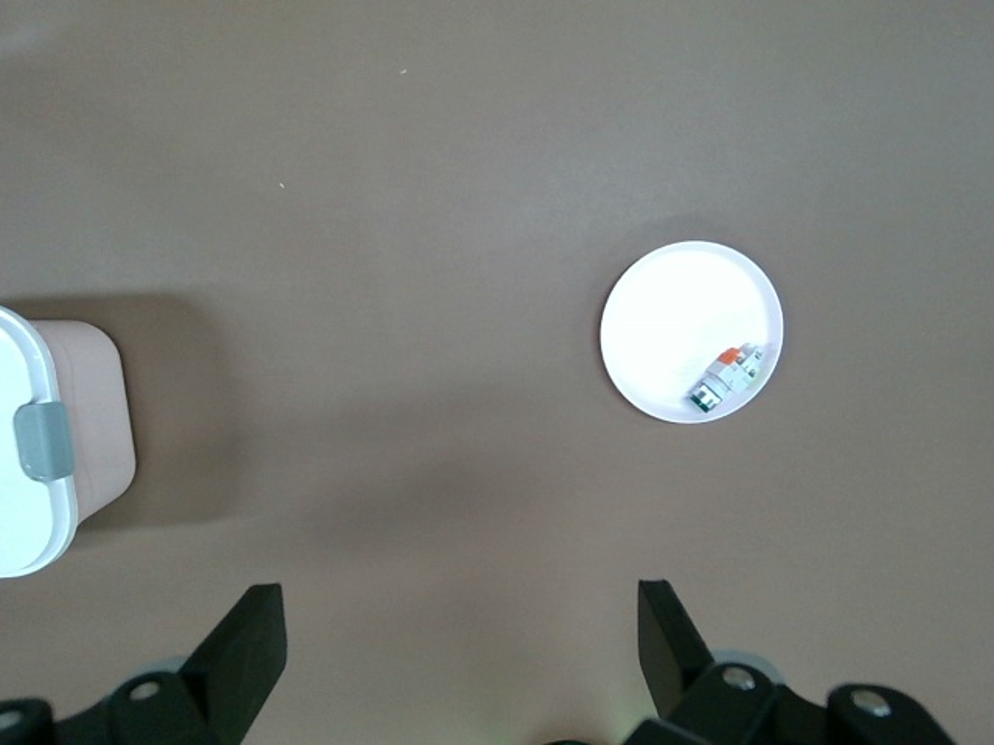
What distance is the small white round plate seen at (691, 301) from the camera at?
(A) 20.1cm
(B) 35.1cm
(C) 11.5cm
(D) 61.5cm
(D)
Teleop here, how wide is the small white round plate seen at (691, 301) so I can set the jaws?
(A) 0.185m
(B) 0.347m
(A)
